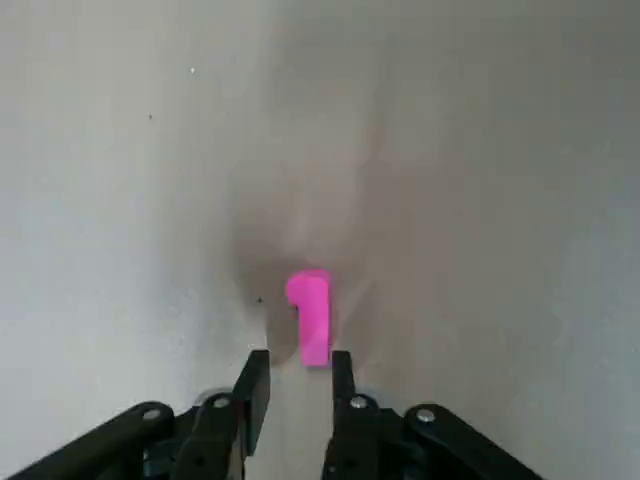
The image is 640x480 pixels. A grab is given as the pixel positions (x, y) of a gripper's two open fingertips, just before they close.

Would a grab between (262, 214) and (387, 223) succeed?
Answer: No

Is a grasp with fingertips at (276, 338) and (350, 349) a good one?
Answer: Yes

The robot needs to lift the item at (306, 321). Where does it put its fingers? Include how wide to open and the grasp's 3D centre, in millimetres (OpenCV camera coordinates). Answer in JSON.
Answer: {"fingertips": [[265, 313], [355, 315]], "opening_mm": 38, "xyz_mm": [-5, 29, 163]}

